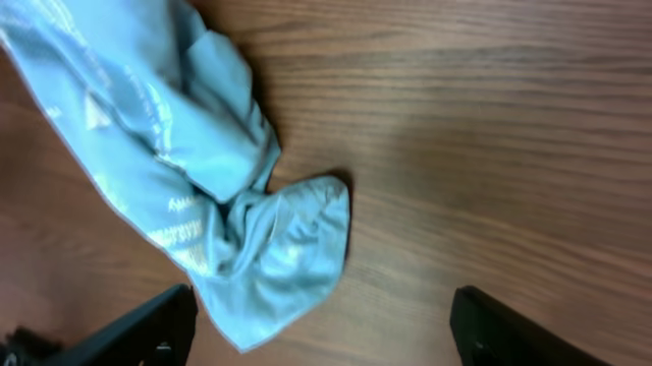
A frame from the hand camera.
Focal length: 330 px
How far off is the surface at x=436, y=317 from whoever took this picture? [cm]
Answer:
Around 28.1cm.
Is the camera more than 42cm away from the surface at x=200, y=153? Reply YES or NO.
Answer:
NO
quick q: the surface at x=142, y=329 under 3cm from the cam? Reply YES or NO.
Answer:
NO
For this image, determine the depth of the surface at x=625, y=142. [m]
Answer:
0.206m from the camera.
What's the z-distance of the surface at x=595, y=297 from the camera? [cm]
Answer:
Looks like 23.5cm.
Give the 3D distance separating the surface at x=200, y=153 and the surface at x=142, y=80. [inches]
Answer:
About 2.4in apart.
